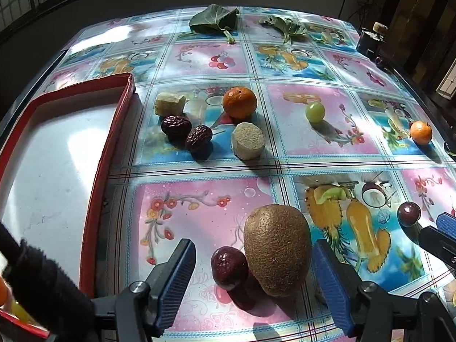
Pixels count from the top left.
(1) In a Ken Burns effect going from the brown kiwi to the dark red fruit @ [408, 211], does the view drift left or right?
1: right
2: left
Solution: 1
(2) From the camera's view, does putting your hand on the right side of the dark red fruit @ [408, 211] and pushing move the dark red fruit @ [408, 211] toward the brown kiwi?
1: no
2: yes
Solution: 2
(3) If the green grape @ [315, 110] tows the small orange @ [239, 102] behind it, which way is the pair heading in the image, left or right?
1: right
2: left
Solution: 1
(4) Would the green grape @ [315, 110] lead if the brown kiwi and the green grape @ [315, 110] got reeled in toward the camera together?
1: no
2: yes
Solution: 1
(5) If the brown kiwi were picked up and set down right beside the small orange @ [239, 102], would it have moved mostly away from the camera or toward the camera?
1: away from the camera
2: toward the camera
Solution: 1
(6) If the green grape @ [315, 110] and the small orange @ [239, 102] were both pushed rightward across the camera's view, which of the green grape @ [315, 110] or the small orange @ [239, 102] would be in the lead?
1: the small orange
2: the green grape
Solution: 2
